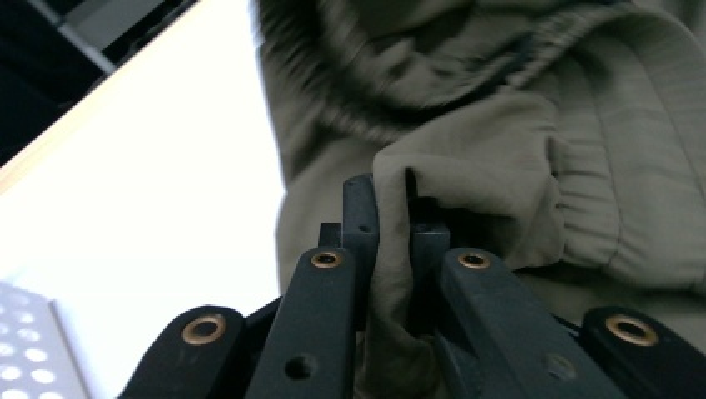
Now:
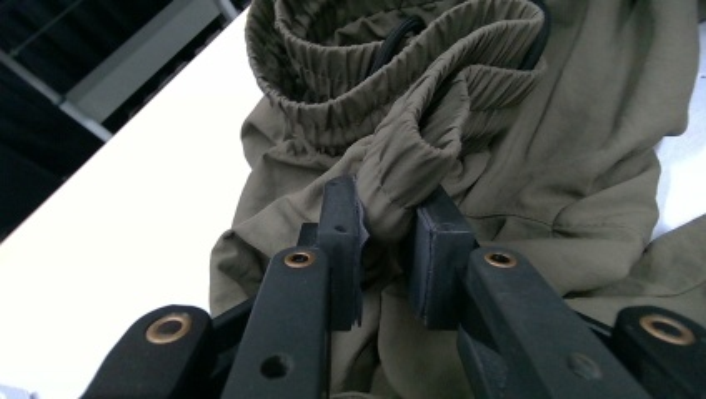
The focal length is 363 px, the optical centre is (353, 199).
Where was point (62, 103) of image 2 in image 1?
[61, 25]
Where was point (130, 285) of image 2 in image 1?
[148, 215]
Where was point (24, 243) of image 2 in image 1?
[37, 166]
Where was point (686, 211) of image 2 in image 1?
hidden
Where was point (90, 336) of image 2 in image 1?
[109, 259]
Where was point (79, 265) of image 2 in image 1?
[95, 191]
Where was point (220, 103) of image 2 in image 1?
[240, 43]
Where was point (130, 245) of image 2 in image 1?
[147, 177]
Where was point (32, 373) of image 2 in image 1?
[55, 286]
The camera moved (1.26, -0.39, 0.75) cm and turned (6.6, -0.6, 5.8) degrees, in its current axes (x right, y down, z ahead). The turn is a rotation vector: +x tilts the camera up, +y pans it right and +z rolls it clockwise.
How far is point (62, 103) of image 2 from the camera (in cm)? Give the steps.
Same point in image 1: (61, 25)
Lens distortion: small
With the camera's turn undone = (61, 25) rotated by (-6.6, 0.6, -5.8) degrees = (66, 103)
Disparity in x = 66 - 62 = 4 px, too small to triangulate
Estimated depth ≈ 133.0 cm
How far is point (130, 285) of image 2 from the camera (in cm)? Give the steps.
Same point in image 1: (148, 215)
Lens distortion: small
With the camera's turn undone = (148, 215) rotated by (-6.6, 0.6, -5.8) degrees = (155, 278)
Disparity in x = 155 - 130 = 25 px
Pixels from centre = 155 - 353 = -198 px
Depth = (focal length * move right - pixels from centre * move ahead) / disparity = (363 * 1.26 - (-198) * 0.75) / 25 = (457.38 - (-148.5)) / 25 = 605.88 / 25 = 24.2 cm
